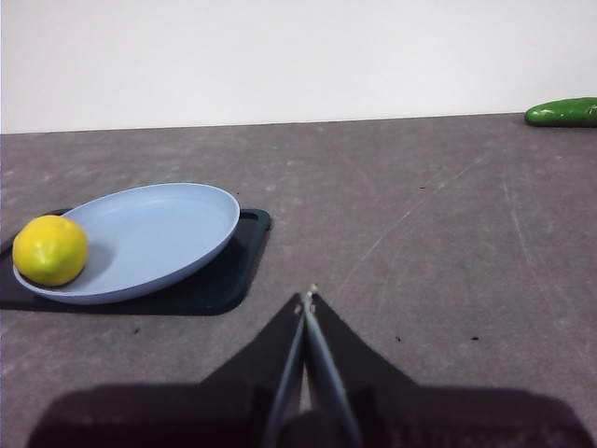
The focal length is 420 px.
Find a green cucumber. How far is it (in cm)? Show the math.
Pixel: (562, 112)
Edge pixels: (560, 100), (560, 126)
Size in the image = 126 - 100 = 26 px
Physical size ≈ 4.2 cm
Distance from the camera = focal length · physical size / size in the image = 420 · 4.2 / 26 = 67.8 cm
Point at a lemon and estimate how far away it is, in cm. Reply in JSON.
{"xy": [49, 248], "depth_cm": 33.8}
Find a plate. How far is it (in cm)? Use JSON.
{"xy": [159, 234], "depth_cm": 42.6}
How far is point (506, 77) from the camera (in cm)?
71.2
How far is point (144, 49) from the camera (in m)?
0.73
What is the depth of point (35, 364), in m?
0.30
